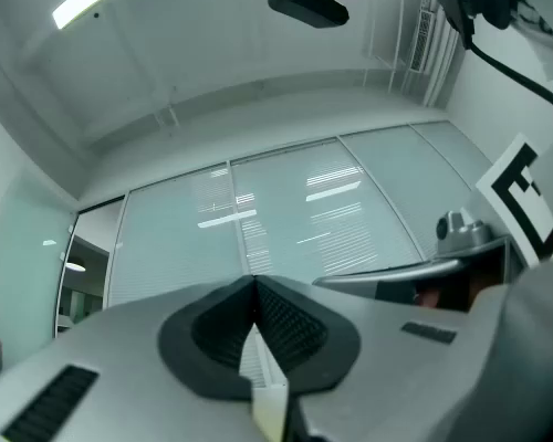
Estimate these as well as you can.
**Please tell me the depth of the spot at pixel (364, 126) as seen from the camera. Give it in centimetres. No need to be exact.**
Looks like 164 centimetres.

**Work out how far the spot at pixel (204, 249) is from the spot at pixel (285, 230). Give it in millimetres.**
~527 millimetres

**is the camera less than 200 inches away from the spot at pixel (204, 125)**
yes

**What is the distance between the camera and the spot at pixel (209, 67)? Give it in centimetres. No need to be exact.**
Roughly 119 centimetres from the viewpoint.

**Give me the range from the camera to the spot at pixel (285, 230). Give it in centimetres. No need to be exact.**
About 106 centimetres.

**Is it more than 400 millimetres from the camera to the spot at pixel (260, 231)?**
yes

